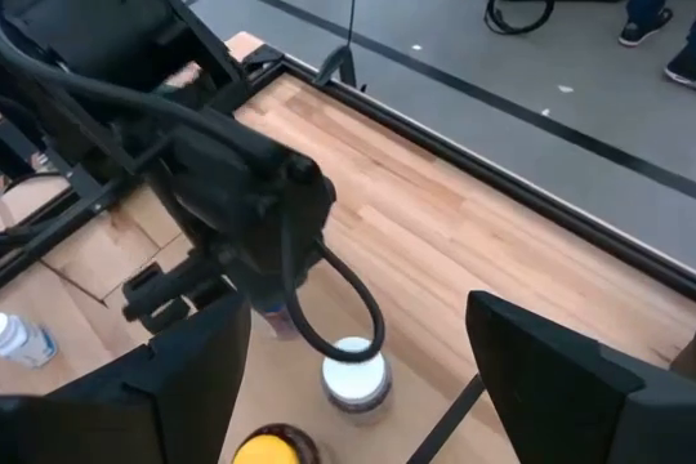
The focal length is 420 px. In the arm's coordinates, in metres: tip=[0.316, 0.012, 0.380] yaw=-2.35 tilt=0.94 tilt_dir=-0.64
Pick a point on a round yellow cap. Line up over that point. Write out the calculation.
Round yellow cap: at (259, 446)
Spot straight below the gripper: (404, 450)
Gap right in the image ≈ -0.097 m
Gap up in the image ≈ -0.010 m
Image right, in the arm's axes = (cos(yaw), sin(yaw)) = (cos(-2.35), sin(-2.35)) = (-0.703, -0.711)
Image up, in the arm's axes = (-sin(yaw), cos(yaw)) = (0.711, -0.703)
Move = gap right × image right + gap up × image up = -0.097 × (-0.703, -0.711) + (-0.010) × (0.711, -0.703) = (0.061, 0.076) m
New position = tip + move = (0.316, 0.012) + (0.061, 0.076) = (0.377, 0.088) m
Distance to move = √(0.061² + 0.076²) = 0.097 m
Already lined up (within 0.02 m)? 0.097 ≥ 0.02, so no
